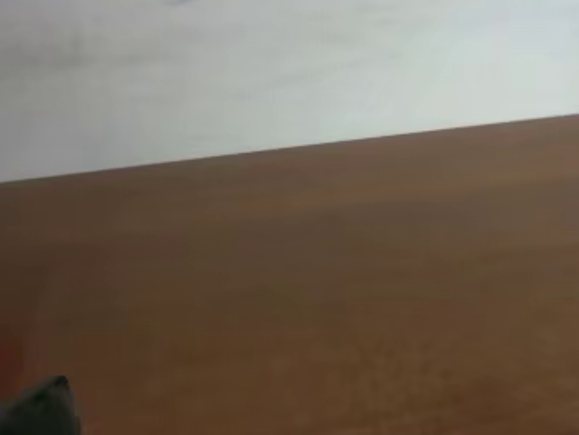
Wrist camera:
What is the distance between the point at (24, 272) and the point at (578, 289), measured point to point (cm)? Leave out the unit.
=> 42.4
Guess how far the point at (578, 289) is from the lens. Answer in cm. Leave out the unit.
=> 36.6
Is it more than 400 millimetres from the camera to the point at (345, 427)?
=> no
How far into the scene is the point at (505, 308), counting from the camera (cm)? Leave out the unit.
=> 36.0
